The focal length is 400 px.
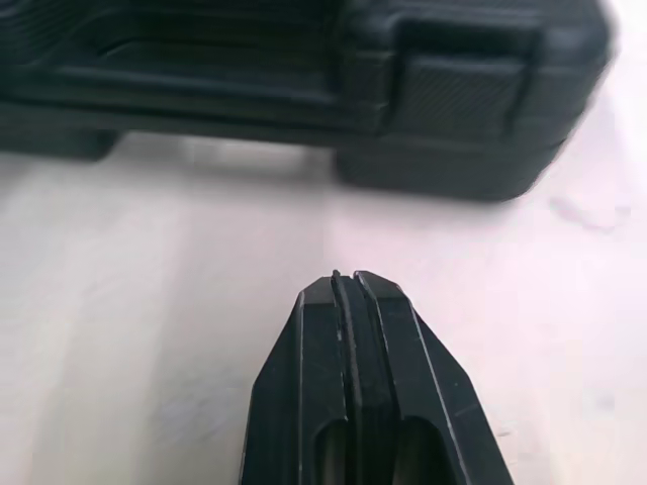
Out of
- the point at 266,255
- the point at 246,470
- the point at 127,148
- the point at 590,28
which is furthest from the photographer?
the point at 127,148

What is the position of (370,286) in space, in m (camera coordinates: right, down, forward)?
(0.009, 0.008, 0.077)

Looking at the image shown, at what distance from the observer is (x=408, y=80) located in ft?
0.31

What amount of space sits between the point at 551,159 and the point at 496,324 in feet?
0.17

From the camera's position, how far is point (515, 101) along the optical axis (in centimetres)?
9.4

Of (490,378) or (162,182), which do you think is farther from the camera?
(162,182)

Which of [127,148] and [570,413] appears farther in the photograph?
[127,148]

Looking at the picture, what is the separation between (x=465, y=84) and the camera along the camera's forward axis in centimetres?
9.2

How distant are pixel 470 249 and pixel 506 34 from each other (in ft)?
0.18

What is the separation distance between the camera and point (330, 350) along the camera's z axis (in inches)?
2.51

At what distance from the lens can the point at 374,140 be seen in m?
0.11

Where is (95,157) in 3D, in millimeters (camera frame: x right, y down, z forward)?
(-79, -30, 137)

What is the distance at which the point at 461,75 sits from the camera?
9.1cm

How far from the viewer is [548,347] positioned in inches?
3.94

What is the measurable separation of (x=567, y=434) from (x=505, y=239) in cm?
5.3

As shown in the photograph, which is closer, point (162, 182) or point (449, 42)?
point (449, 42)

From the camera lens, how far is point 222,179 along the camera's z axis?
13.1 cm

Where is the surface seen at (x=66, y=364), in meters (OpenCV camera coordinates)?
(-0.066, 0.031, 0.101)

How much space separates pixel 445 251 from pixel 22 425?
0.12m

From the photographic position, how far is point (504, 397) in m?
0.09

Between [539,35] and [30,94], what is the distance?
0.440ft

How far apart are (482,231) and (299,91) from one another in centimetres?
6.7

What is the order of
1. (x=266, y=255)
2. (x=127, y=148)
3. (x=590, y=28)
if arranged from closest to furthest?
(x=590, y=28)
(x=266, y=255)
(x=127, y=148)
